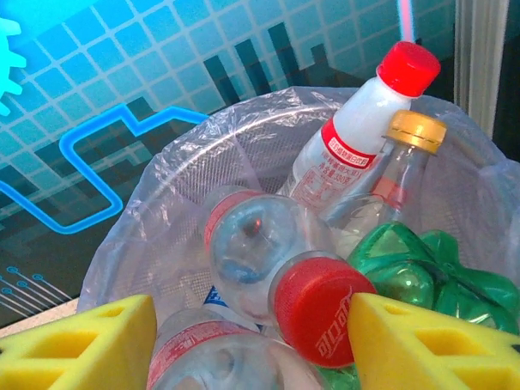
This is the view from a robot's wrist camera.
Would a person facing the camera need to reach to their left to get the gold cap at (414, 128)?
Answer:
Yes.
If a spotlight crossed the photo starting at the left edge, would it light the gold cap at (414, 128) before or after lighting the centre?
Answer:
After.
